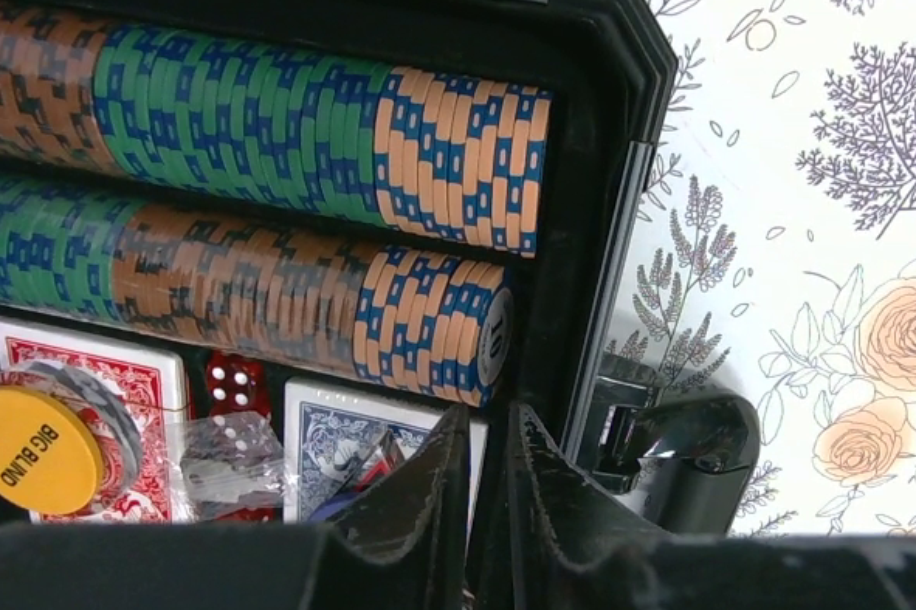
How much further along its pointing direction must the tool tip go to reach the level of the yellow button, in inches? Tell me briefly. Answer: Looks like 0.6in.
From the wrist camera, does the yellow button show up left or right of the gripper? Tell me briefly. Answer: Going by the photo, left.
